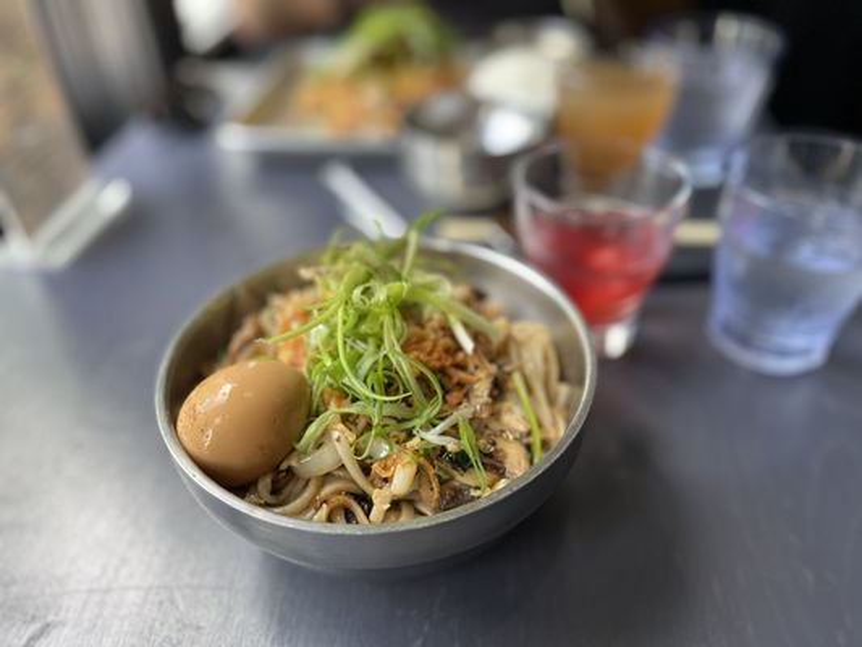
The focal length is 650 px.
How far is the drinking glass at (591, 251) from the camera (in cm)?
34.6
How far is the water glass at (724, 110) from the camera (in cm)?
51.6
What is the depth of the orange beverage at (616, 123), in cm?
48.7
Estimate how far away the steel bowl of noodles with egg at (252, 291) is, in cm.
20.4
